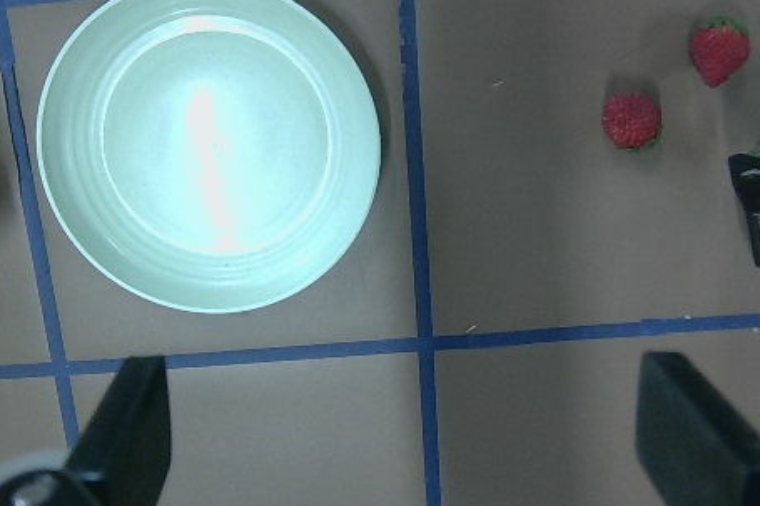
(1) What is the depth gap between the gripper fingertips and the strawberry located at (720, 49), along the approach direction only, in millimetres? Return JSON.
Solution: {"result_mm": 289}
(2) Left/right offset of the plate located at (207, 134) with respect to the end effector, in millimetres? Return JSON. Count left as positive.
Solution: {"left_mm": 100}
(3) Looking at the image, is the strawberry located at (720, 49) situated on the gripper's left or right? Return JSON.
Solution: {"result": "right"}
(4) up or down, tool frame, gripper line to the strawberry located at (720, 49), how far
Use millimetres. Return JSON. Count up as positive.
Solution: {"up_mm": 54}
(5) In the end effector frame, what up/down move lines me up with the plate, in millimetres? Return JSON. Positive means up.
Solution: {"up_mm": 3}
